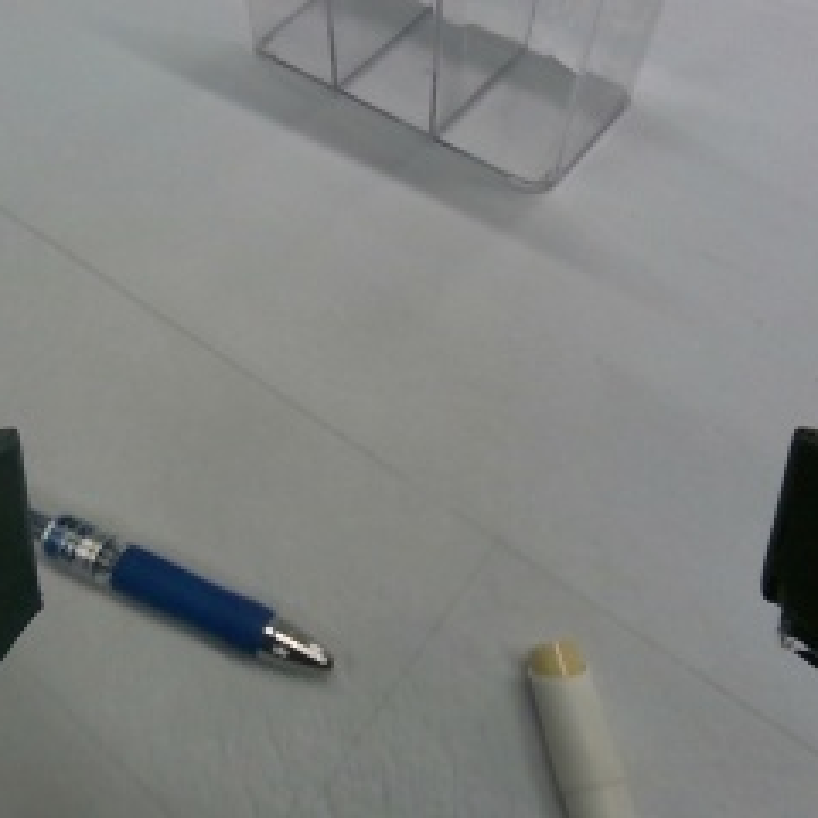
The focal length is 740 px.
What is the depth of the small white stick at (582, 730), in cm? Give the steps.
Real span ~ 1.4 cm
Endpoints: (542, 742), (608, 724)
Span in the image = sqrt((608 - 542)**2 + (742 - 724)**2) = 68 px
Distance from the camera = focal length * real span / span in the image = 740 * 1.4 / 68 = 15.2 cm
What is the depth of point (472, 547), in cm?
18.1
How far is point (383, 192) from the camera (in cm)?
23.8
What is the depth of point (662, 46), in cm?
26.2
